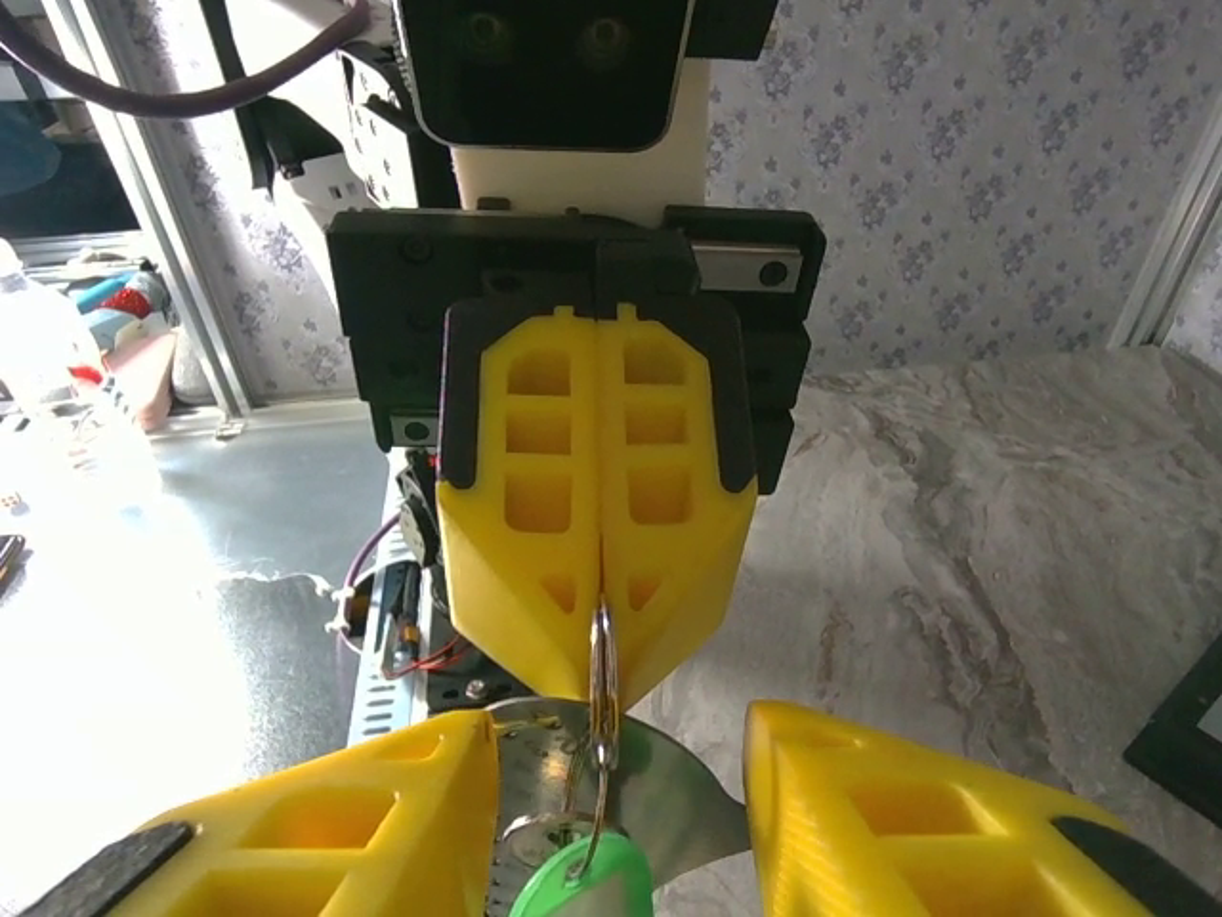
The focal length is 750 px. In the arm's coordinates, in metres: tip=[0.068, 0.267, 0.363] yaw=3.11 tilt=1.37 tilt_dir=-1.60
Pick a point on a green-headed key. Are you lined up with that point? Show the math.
Green-headed key: at (583, 883)
Going straight down, the gripper lands at: (623, 785)
Offset right in the image ≈ -0.006 m
Offset up in the image ≈ -0.011 m
Image right, in the arm's axes = (cos(yaw), sin(yaw)) = (cos(3.11), sin(3.11)) = (-1.000, 0.032)
Image up, in the arm's axes = (-sin(yaw), cos(yaw)) = (-0.032, -1.000)
Move = offset right · image right + offset up · image up = -0.006 · (-1.000, 0.032) + (-0.011) · (-0.032, -1.000) = (0.006, 0.011) m
Goal = tip + move = (0.068, 0.267) + (0.006, 0.011) = (0.074, 0.278) m
Distance to move = √(0.006² + 0.011²) = 0.013 m
Lined up (within 0.02 m)? 0.013 < 0.02, so yes
